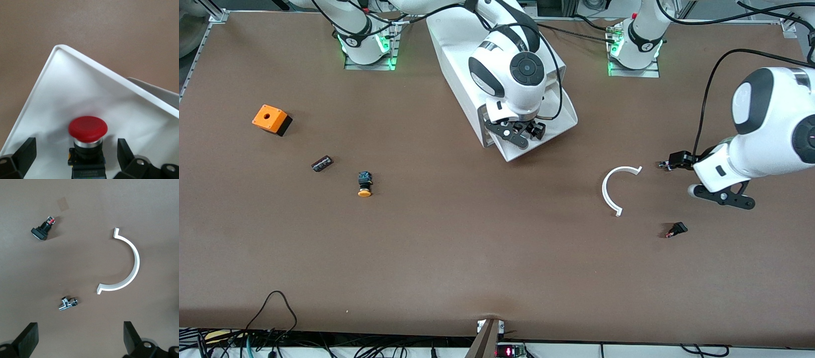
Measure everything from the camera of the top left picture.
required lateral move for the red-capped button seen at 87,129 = Right
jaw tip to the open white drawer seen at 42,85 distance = 8 cm
